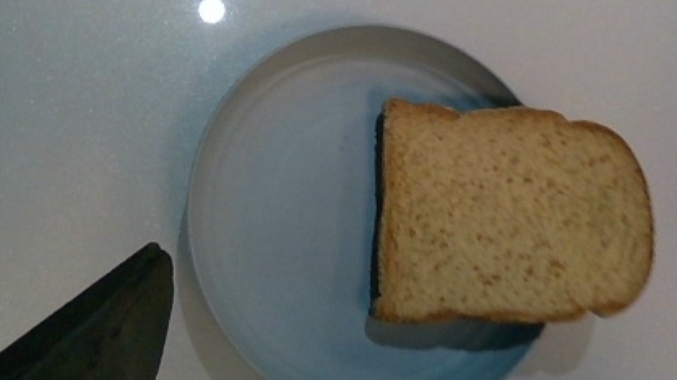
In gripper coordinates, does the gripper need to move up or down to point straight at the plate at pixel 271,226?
It's down in the gripper's frame.

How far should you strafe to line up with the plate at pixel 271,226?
Probably 2.3 inches left.

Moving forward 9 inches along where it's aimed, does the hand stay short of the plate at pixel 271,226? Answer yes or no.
No.

